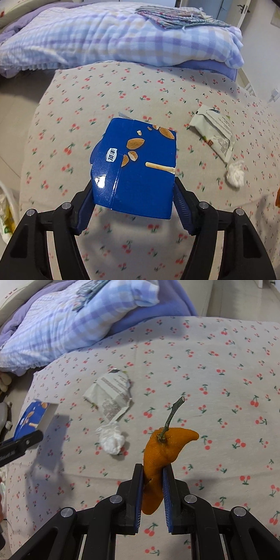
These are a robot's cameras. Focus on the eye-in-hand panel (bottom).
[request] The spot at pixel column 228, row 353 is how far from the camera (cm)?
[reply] Somewhere near 20.6 centimetres.
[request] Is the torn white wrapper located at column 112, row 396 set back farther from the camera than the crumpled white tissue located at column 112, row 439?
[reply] yes
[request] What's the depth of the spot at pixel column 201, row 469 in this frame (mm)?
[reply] Around 160 millimetres.
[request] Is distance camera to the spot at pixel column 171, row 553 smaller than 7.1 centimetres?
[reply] no
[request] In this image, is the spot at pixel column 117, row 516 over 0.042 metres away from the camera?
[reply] yes
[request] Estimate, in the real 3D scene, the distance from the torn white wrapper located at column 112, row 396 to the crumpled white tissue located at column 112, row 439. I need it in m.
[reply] roughly 0.070 metres
